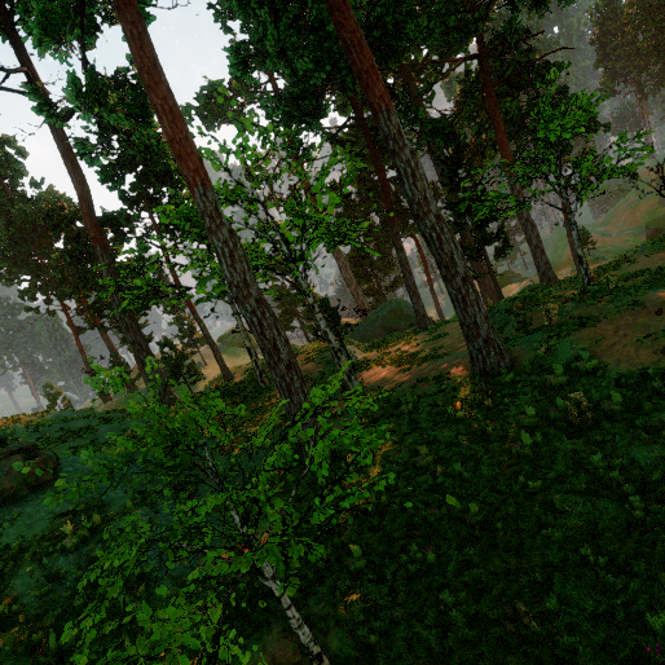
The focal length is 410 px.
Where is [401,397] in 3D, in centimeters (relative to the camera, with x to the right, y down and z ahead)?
(235, 223, 1421)

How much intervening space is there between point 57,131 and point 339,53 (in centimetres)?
1487

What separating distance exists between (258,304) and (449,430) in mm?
6545

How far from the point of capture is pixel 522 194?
101ft

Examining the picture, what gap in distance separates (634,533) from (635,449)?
224 centimetres

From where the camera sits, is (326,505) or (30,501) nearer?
(326,505)

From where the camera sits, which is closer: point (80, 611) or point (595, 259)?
point (80, 611)

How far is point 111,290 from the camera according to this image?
20.0 meters

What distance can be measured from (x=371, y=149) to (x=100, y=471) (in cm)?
2612

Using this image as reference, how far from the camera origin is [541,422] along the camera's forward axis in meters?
10.2

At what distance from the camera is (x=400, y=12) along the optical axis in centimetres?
2166

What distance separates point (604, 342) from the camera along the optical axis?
12280mm

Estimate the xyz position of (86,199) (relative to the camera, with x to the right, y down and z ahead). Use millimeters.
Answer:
(-12716, -6835, 21019)

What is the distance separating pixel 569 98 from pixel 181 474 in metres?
43.9

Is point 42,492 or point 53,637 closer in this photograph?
point 53,637

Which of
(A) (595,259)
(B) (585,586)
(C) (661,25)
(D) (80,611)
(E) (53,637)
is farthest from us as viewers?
(C) (661,25)

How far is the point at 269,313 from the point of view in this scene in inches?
483

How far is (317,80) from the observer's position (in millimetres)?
17439

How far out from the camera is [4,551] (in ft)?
33.3

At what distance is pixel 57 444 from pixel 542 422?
1769 cm

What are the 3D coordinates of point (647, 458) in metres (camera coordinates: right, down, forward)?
(5.83, 2.34, 7.82)

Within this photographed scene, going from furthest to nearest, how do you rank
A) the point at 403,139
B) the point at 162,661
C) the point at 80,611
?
the point at 403,139 → the point at 80,611 → the point at 162,661

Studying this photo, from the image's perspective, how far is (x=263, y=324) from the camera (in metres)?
12.1
